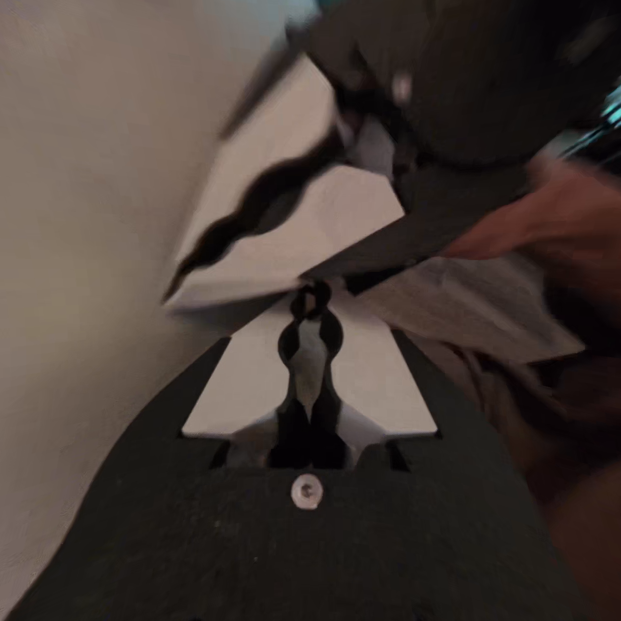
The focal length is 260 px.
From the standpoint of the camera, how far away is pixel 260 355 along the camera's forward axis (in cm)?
8.6

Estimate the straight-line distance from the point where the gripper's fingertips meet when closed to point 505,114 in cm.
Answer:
10.6

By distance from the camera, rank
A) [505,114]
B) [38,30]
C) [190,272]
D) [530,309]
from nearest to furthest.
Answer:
[505,114]
[190,272]
[38,30]
[530,309]

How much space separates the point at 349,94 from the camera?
0.083 meters

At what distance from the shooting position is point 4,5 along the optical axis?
0.399 ft

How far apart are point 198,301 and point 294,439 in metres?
0.081

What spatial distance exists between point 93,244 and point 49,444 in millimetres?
78

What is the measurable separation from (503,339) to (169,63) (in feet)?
5.631

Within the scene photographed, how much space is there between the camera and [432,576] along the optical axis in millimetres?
40

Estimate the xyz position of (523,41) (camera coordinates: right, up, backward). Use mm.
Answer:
(52, 65, -63)

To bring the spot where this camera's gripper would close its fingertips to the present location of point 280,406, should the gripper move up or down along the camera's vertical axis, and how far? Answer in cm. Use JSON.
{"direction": "down", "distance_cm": 4.0}

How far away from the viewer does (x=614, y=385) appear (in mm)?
189

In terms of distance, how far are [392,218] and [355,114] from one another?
45 mm

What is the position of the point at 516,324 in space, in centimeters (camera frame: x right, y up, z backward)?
(120.0, -8.0, -152.1)

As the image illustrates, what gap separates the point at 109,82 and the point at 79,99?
20 millimetres

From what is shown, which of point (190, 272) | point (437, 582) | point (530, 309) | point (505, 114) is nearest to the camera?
point (437, 582)

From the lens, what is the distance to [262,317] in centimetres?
10.5

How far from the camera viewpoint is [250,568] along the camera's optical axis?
4.1 cm

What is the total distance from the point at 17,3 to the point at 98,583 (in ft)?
0.767

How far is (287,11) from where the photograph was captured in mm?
223

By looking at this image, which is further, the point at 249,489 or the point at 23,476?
the point at 23,476

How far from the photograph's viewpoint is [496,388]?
0.715 feet

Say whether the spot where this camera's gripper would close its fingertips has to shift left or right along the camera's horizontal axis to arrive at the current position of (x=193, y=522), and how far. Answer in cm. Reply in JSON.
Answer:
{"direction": "left", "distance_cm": 2.1}

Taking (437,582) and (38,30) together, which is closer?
(437,582)

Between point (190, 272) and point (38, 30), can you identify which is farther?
point (38, 30)

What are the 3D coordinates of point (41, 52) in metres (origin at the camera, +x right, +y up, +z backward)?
(-0.128, 0.122, -0.124)

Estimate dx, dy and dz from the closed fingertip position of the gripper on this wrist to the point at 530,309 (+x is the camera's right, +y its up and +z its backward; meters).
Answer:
(1.401, -0.009, -1.504)
